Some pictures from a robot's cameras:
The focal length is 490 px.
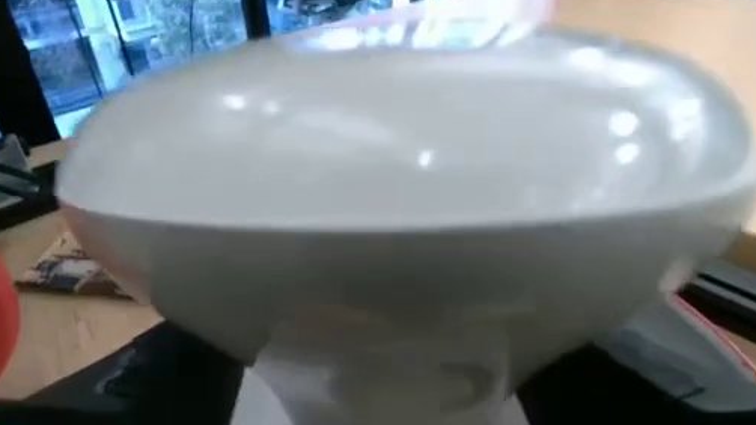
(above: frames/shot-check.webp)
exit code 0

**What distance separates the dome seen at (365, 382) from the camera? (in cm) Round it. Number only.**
7

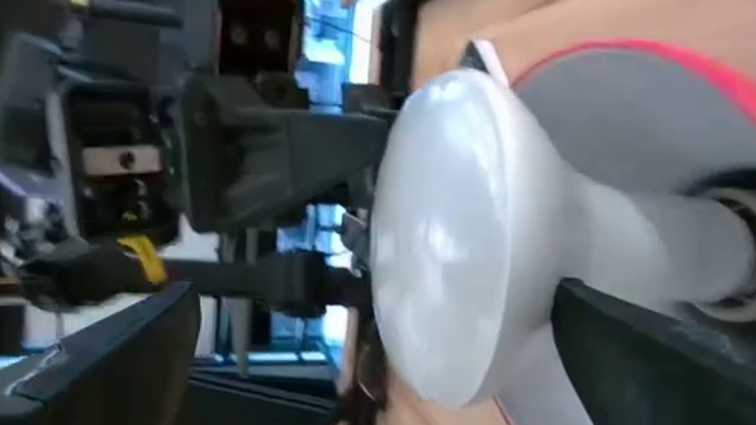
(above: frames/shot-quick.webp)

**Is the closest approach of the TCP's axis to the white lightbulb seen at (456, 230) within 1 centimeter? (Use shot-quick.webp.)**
No

